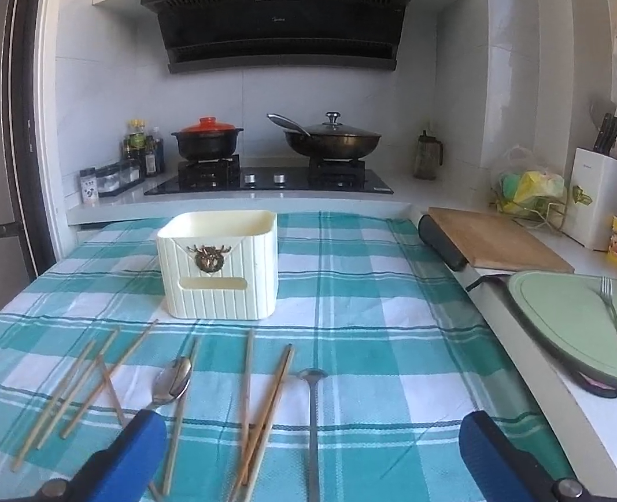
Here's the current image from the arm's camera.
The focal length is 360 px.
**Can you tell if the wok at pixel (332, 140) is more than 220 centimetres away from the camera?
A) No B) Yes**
A

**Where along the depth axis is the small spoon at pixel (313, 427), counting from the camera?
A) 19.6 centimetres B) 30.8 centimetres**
B

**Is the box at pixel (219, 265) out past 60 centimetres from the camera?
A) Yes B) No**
B

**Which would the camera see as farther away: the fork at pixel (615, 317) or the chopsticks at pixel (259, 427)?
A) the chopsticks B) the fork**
B

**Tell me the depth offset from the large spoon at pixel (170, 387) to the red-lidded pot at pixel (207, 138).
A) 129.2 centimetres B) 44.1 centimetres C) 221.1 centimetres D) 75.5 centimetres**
D

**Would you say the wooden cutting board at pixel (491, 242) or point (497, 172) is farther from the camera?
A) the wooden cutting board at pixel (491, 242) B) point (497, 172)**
B

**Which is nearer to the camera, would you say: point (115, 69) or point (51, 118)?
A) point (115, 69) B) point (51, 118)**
B

